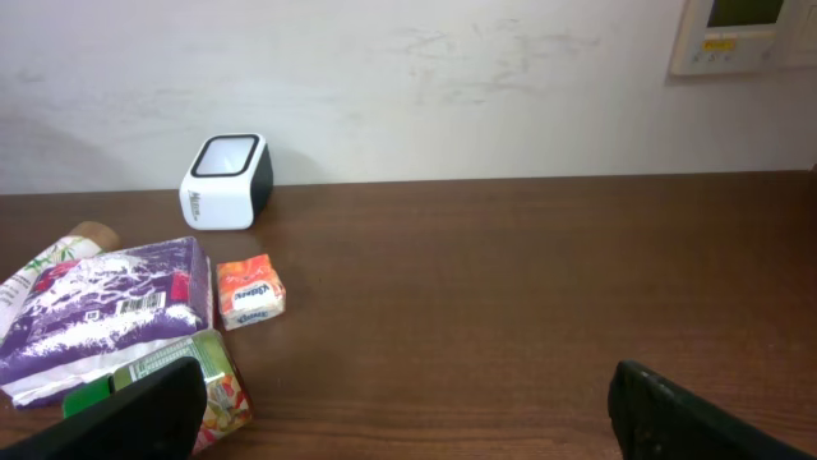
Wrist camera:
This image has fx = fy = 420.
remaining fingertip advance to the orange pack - 24.3 cm
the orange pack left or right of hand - left
